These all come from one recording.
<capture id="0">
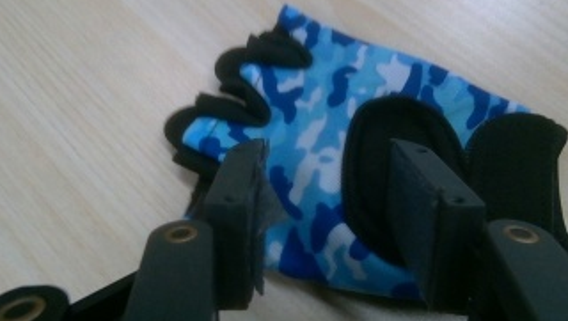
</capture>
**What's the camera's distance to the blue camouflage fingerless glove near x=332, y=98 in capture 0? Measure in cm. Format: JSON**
{"answer_cm": 11.9}

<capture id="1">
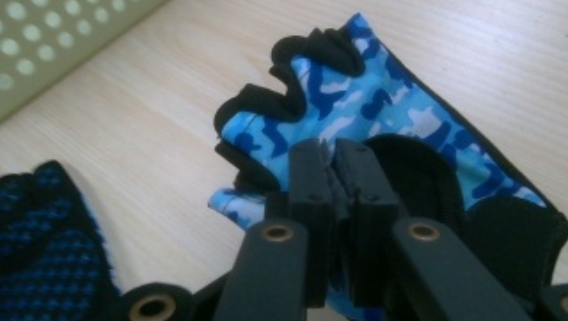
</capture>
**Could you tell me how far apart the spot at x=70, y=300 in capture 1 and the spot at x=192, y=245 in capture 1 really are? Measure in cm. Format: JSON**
{"answer_cm": 5.6}

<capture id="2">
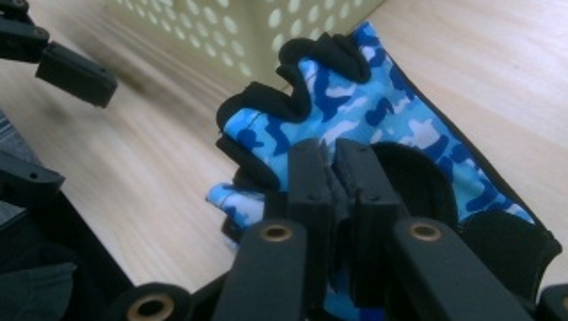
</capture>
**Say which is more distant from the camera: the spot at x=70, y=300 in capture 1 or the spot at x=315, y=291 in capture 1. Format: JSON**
{"answer": "spot at x=70, y=300 in capture 1"}

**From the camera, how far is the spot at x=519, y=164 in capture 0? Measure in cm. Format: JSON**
{"answer_cm": 10.9}

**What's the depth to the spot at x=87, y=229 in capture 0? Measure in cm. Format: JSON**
{"answer_cm": 11.7}

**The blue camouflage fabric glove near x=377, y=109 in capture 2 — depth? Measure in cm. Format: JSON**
{"answer_cm": 15.2}

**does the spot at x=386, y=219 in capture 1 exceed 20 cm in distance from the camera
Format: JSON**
{"answer": false}

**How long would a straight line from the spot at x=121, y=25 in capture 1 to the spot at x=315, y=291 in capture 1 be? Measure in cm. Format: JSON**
{"answer_cm": 26.5}

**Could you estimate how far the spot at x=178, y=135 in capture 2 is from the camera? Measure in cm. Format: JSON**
{"answer_cm": 22.8}

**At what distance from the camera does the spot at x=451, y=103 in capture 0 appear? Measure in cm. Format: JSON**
{"answer_cm": 12.3}

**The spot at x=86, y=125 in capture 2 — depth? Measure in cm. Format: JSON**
{"answer_cm": 24.2}

